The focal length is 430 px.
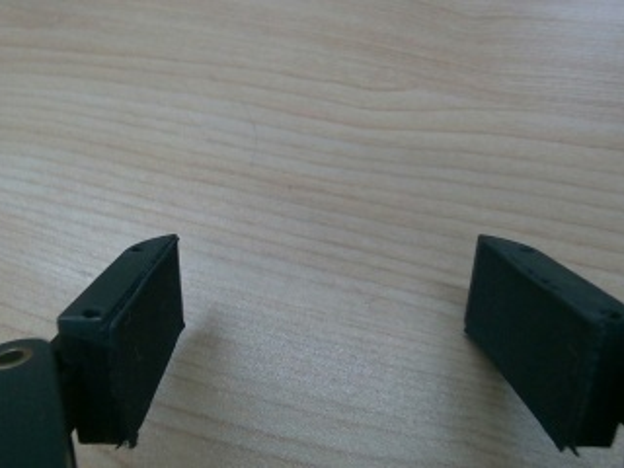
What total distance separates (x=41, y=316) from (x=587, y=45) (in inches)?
8.14

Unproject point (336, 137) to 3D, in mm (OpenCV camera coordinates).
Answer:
(8, -32, 143)

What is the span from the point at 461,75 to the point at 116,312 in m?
0.144

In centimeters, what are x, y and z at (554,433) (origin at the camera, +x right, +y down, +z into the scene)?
(4.0, 3.3, 7.2)

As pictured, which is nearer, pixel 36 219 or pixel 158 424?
pixel 158 424

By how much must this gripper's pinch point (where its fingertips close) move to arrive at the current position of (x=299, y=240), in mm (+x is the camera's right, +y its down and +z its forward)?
(-6, -4, 11)

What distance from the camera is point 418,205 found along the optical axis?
130 millimetres

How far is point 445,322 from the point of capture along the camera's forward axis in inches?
4.40

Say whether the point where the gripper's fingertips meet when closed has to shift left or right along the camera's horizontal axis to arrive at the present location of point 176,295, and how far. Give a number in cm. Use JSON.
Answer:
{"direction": "left", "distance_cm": 3.2}

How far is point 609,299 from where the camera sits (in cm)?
6.8

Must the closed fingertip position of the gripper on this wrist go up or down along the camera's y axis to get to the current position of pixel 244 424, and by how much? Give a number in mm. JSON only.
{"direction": "down", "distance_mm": 39}

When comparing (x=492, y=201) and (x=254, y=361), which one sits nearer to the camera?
(x=254, y=361)

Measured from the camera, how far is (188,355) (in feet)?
0.354

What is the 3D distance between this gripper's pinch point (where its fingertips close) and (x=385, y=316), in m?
0.023

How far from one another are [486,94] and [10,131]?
0.173 meters

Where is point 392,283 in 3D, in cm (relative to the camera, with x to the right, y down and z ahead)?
(2.2, 1.4, 11.7)

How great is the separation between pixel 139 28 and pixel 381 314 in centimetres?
15.8

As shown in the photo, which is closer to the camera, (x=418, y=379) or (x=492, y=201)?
(x=418, y=379)

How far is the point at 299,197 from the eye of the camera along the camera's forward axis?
13.1cm

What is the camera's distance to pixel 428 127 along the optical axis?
5.70 inches

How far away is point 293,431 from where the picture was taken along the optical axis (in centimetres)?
9.9

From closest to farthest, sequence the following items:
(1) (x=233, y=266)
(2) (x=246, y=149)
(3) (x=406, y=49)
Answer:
(1) (x=233, y=266) < (2) (x=246, y=149) < (3) (x=406, y=49)

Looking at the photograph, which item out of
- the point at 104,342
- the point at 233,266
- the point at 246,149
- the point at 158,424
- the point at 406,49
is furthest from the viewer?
the point at 406,49

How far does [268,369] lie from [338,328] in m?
0.021

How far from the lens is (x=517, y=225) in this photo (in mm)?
126

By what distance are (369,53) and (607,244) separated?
0.338 feet

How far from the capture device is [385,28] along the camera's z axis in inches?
6.77
